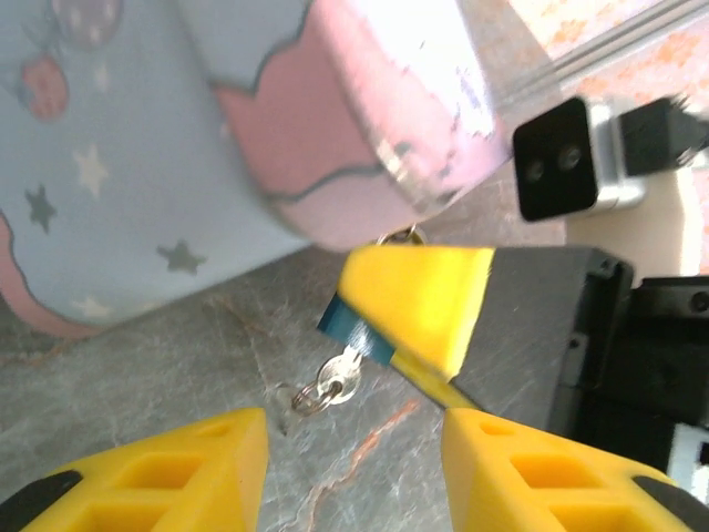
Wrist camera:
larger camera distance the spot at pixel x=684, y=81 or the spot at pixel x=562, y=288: The spot at pixel x=684, y=81
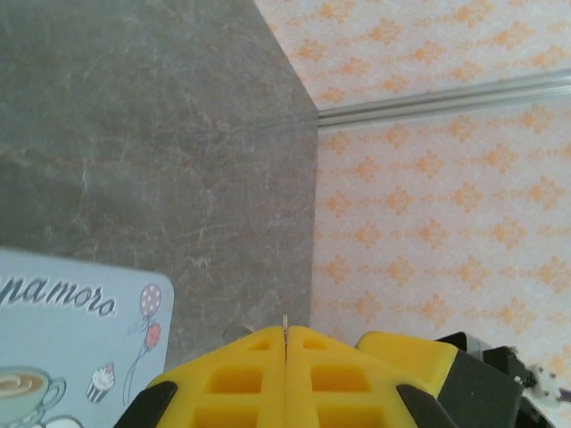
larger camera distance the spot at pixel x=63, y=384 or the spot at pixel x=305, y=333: The spot at pixel x=63, y=384
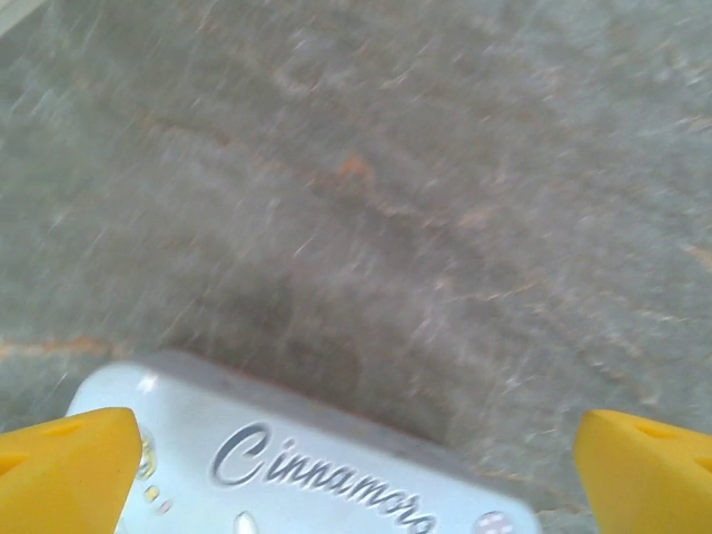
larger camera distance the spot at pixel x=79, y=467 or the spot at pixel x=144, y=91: The spot at pixel x=144, y=91
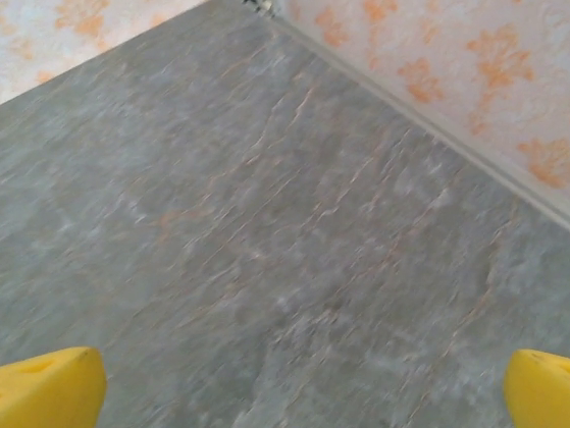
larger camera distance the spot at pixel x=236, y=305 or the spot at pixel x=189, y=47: The spot at pixel x=189, y=47
